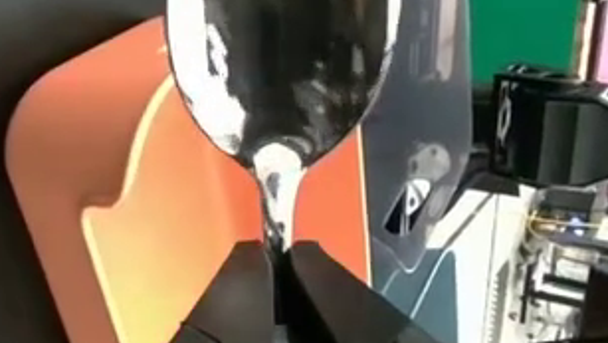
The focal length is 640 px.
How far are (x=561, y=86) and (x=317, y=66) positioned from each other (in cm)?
44.6

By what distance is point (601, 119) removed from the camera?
47.9 cm

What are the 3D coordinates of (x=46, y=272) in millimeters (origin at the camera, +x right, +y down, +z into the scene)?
(-98, 39, 235)

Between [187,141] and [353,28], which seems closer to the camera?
[353,28]

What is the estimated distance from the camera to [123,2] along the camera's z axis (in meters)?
0.27

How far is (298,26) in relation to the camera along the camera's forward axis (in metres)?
0.10

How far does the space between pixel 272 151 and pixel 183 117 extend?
21.7cm

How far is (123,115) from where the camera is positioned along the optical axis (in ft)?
0.59

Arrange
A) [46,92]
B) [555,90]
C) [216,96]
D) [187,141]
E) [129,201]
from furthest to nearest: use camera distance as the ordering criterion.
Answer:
[555,90]
[187,141]
[129,201]
[46,92]
[216,96]

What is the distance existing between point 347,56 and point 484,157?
1.524ft

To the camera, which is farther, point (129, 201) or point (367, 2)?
point (129, 201)

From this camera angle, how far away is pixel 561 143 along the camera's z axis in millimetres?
491

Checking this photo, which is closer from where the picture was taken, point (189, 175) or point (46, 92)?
point (46, 92)

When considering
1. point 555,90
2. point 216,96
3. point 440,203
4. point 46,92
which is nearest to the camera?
point 216,96

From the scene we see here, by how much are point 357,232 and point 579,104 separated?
0.763ft

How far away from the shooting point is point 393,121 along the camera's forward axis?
1.576ft

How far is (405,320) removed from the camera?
78 mm

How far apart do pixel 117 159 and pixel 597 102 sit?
1.301ft

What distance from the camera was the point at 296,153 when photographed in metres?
0.10

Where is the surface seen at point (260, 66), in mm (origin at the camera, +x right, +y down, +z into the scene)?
(-7, -17, 103)

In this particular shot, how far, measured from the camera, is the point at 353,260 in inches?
13.60

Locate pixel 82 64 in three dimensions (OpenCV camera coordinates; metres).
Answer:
(-0.079, -0.038, 0.222)

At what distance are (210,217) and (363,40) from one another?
0.25m
